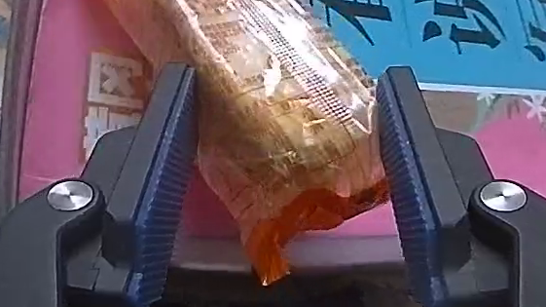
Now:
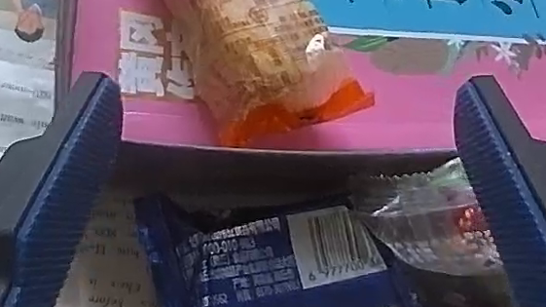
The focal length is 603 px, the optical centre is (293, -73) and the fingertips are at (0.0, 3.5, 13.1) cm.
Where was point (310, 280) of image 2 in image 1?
out of view
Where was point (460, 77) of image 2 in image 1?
[487, 137]
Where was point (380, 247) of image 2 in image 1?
out of view
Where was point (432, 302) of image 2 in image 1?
out of view
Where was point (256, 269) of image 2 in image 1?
out of view
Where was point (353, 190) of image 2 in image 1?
[371, 304]
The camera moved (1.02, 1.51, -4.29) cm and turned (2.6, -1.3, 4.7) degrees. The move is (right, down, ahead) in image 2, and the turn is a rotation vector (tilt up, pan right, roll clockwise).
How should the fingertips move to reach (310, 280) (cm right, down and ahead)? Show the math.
Match in image 1: out of view, so can't triangulate
Depth by eye ~ 14.0 cm
Right of the camera ~ 0.5 cm
Down from the camera ~ 9.3 cm
From the fingertips = (right, down, depth) - fingertips = (0.5, 9.3, 14.0) - (0.0, 3.5, 13.1) = (0.5, 5.8, 0.9) cm
Between the fingers? no
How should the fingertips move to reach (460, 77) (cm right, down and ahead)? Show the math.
Match in image 1: (487, 137)
Lens distortion: too large to triangulate
Depth by eye ~ 22.2 cm
Right of the camera ~ 6.5 cm
Down from the camera ~ 5.8 cm
From the fingertips = (right, down, depth) - fingertips = (6.5, 5.8, 22.2) - (0.0, 3.5, 13.1) = (6.5, 2.3, 9.1) cm
Between the fingers? no
